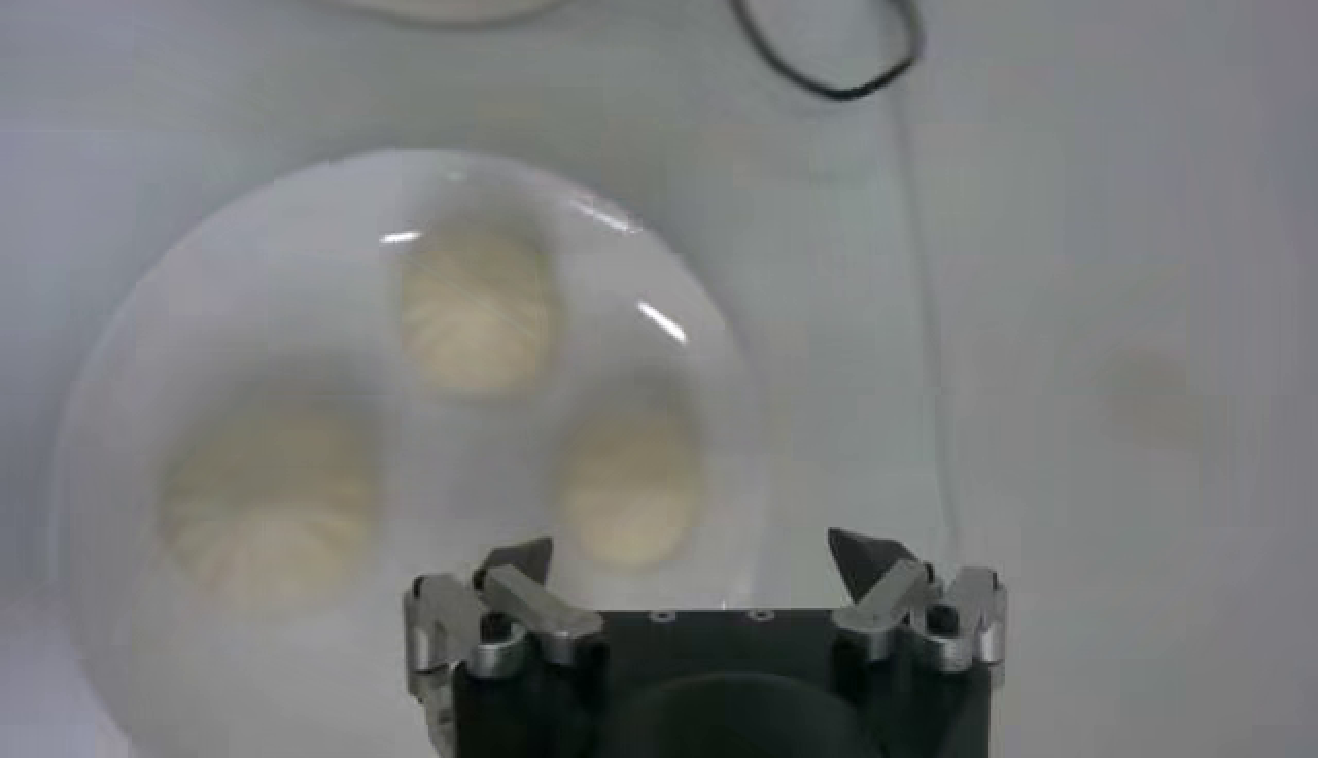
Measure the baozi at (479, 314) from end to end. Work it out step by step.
True size ≈ 8.8 cm
Opposite edges: (479, 219), (479, 396)
Size in the image = 396 − 219 = 177 px
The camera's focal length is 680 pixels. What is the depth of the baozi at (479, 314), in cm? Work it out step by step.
Depth = focal length × true size ÷ size in the image = 680 × 8.8 ÷ 177 = 33.8 cm
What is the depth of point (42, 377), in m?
0.271
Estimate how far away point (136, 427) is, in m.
0.270
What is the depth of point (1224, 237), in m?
0.612
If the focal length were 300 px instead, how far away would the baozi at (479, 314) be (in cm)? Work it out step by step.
Depth = focal length × true size ÷ size in the image = 300 × 8.8 ÷ 177 = 14.9 cm
